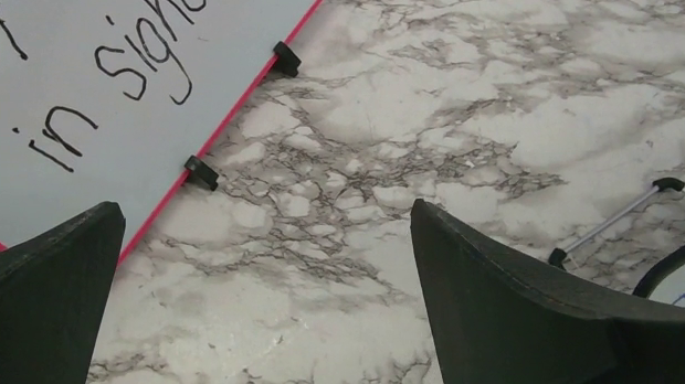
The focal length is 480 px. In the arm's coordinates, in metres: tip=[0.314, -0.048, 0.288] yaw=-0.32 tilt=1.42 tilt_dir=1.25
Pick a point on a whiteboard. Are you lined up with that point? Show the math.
Whiteboard: at (54, 16)
Going straight down, the gripper lands at: (274, 350)
Gap right in the image ≈ -0.164 m
Gap up in the image ≈ 0.210 m
Image right, in the arm's axes = (cos(yaw), sin(yaw)) = (cos(-0.32), sin(-0.32)) = (0.949, -0.315)
Image up, in the arm's axes = (-sin(yaw), cos(yaw)) = (0.315, 0.949)
Move = gap right × image right + gap up × image up = -0.164 × (0.949, -0.315) + 0.210 × (0.315, 0.949) = (-0.089, 0.251) m
Goal = tip + move = (0.314, -0.048) + (-0.089, 0.251) = (0.225, 0.203) m
Length of the move = √((-0.089)² + 0.251²) = 0.266 m
Lined up (within 0.02 m)? 0.266 ≥ 0.02, so no
